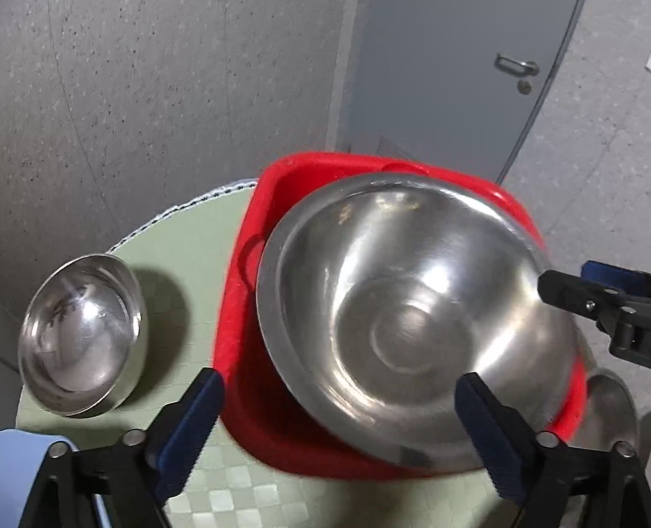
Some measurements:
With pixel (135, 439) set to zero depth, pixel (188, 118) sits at 1.06 m.
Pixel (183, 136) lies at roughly 1.17 m from the camera.
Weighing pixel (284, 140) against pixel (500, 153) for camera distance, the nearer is pixel (500, 153).
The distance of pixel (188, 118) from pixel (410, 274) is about 1.26 m.
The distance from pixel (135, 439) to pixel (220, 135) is 1.45 m.
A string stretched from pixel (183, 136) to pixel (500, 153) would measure 1.32 m.
